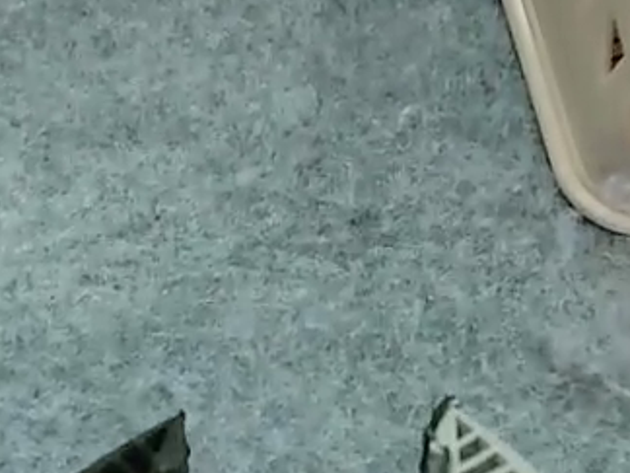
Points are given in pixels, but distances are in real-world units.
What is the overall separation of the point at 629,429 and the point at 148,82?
0.404ft

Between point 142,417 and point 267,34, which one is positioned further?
point 267,34

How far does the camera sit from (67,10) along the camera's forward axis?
0.654 feet

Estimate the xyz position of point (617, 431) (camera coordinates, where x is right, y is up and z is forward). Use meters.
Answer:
(0.059, -0.039, 0.177)

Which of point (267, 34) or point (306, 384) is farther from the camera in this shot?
point (267, 34)

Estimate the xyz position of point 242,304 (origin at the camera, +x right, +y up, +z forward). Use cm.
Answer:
(-1.5, -1.4, 18.2)

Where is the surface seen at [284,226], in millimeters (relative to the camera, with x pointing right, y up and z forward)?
(-6, 2, 187)

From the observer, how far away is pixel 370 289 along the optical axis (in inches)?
7.23

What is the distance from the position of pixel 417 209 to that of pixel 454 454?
0.08 m

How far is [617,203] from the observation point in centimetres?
18.3

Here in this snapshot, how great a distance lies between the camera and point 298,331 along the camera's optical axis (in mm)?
181

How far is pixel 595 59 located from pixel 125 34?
0.323 ft

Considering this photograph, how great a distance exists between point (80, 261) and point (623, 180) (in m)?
0.11

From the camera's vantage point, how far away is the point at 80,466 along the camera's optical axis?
17.2cm

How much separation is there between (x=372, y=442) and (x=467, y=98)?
7.7cm

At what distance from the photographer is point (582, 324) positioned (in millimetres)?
183

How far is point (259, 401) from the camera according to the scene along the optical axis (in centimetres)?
17.7

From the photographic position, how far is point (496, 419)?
177mm

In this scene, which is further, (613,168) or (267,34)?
(267,34)

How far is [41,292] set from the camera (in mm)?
181

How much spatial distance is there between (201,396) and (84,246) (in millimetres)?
41
